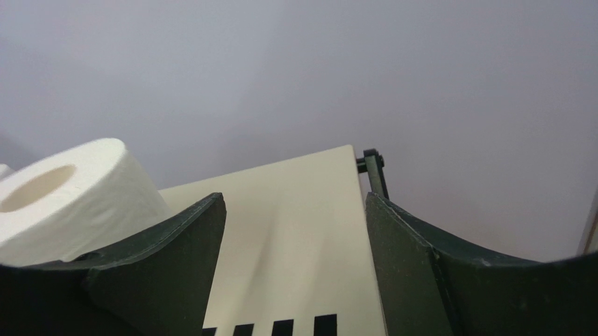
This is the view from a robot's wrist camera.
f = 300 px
<question>Side of the white roll near (67, 199) with respect to the end effector: left or right?</question>
<answer>left</answer>
<question>distance from camera to the white roll near (67, 199)? Use centimeters.</question>
<answer>14.0 cm</answer>
